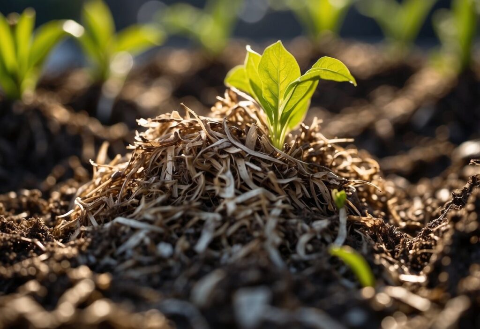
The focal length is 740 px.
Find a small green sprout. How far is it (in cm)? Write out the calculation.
Position in the image: (283, 85)
Endpoints: (226, 85), (356, 83)
Apparent size = √((356 - 226)² + (85 - 83)²) = 130 px
Actual size ≈ 7.0 cm
Distance = focal length × actual size / apparent size = 740 × 7.0 / 130 = 39.8 cm
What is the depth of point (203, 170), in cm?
39.1
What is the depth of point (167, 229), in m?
0.36
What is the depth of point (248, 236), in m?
0.35
